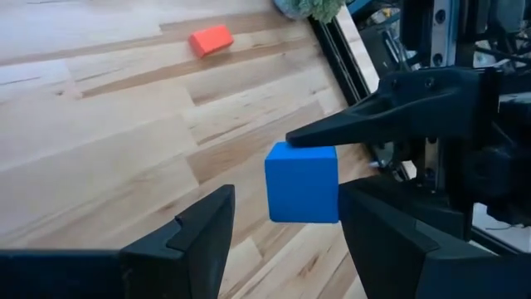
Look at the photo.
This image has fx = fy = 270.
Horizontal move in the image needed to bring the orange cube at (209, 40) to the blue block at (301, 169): right.
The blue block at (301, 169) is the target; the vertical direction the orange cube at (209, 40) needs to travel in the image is down.
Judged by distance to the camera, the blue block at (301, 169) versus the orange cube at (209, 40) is closer.
